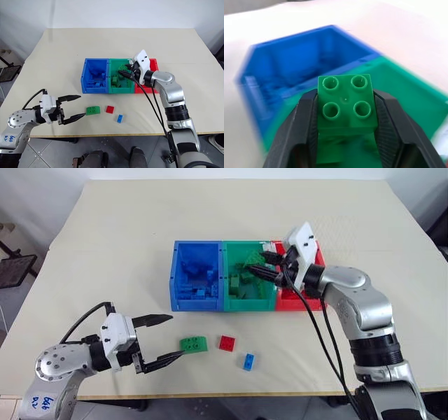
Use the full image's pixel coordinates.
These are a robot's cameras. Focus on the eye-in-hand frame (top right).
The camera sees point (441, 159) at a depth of 6 cm.
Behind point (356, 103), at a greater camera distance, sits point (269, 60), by 15 cm.
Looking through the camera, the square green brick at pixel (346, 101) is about 8 cm away.
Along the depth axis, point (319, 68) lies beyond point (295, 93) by 14 cm.
